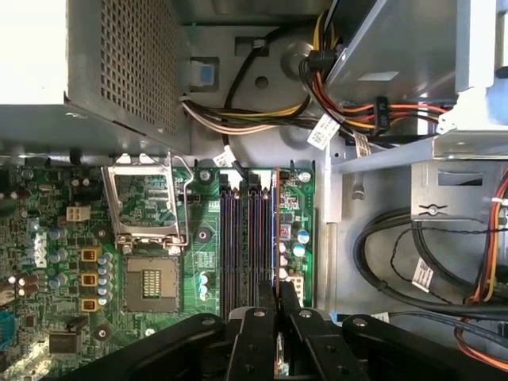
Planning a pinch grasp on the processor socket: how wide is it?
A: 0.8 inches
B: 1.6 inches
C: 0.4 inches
B
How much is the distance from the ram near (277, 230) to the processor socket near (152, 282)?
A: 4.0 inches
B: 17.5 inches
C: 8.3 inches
A
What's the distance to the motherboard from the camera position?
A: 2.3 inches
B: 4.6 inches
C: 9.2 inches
C
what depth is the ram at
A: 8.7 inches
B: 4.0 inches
A
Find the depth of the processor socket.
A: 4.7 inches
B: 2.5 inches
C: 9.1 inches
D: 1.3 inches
C
